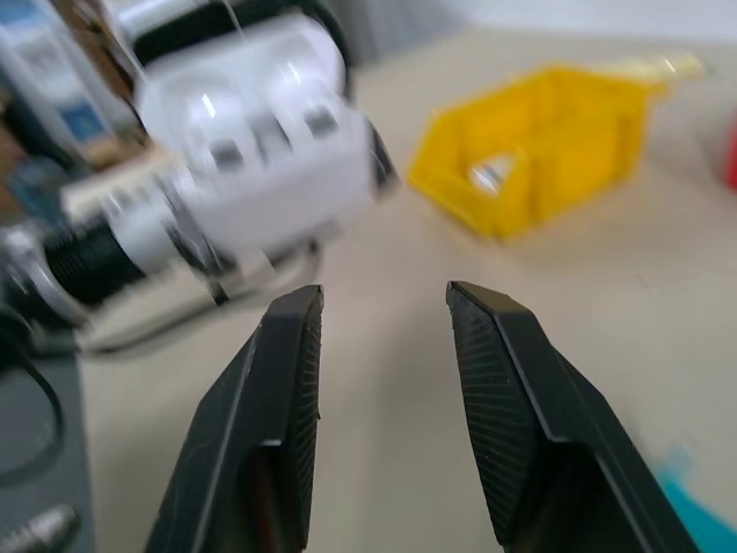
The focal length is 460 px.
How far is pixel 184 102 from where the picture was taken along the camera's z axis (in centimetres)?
12.3

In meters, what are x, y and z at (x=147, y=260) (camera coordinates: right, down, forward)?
(-0.126, -0.009, 0.258)

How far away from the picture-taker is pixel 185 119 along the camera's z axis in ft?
0.401

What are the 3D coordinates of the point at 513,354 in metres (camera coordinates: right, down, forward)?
(0.021, 0.011, 0.067)

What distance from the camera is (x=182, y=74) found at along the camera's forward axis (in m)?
0.126

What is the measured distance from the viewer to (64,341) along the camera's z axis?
0.275 meters

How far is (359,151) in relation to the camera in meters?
0.121

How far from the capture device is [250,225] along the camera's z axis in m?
0.129

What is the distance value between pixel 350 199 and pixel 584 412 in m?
0.088

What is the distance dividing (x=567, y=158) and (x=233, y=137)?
0.296 m

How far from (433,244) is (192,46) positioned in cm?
26.7

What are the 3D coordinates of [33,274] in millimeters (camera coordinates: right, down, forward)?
(-177, -1, 236)

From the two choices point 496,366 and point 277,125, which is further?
point 277,125

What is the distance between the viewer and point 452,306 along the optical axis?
103 mm

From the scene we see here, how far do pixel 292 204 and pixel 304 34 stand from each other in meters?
0.048

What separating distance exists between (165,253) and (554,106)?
1.320 ft

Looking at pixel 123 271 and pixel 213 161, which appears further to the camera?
pixel 123 271

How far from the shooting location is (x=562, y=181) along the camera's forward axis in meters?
0.358

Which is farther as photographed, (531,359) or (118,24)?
(118,24)

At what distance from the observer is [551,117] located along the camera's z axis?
47.4 centimetres

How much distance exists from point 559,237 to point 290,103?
298 mm

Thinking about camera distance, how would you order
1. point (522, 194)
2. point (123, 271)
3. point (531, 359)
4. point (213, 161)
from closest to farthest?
point (531, 359) → point (213, 161) → point (123, 271) → point (522, 194)

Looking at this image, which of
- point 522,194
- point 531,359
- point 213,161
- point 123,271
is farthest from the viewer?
point 522,194
